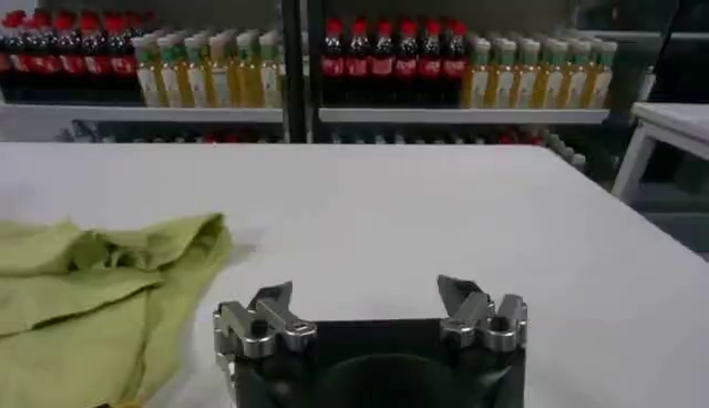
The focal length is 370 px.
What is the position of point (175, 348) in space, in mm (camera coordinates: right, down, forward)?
(-132, 99, 262)

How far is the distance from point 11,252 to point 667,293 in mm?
605

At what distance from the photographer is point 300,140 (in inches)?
41.92

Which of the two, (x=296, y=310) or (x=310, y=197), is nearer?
(x=296, y=310)

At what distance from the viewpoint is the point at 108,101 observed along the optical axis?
1.121 meters

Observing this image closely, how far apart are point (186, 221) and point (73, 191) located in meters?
0.227

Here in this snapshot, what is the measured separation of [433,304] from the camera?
0.307 metres

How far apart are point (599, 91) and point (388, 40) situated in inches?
26.04

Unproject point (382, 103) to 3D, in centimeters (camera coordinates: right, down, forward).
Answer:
(7.4, -33.2, 113.6)

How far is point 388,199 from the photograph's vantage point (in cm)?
47.1

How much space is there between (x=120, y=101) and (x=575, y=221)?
1.261 metres

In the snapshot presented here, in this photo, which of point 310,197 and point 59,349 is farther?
point 310,197

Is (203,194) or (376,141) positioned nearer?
(203,194)

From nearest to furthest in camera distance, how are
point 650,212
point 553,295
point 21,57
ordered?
point 553,295
point 21,57
point 650,212

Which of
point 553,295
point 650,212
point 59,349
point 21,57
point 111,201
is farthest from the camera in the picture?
point 650,212

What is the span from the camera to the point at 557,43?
3.467ft

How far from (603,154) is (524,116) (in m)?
0.308

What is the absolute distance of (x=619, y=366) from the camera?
254 millimetres

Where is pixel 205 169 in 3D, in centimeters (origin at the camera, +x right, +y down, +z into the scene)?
(-22.8, -6.2, 54.4)

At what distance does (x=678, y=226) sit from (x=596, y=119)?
119.9 cm

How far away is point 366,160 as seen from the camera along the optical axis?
585 millimetres

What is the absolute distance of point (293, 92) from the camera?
1.002 m

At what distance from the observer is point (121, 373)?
9.57 inches
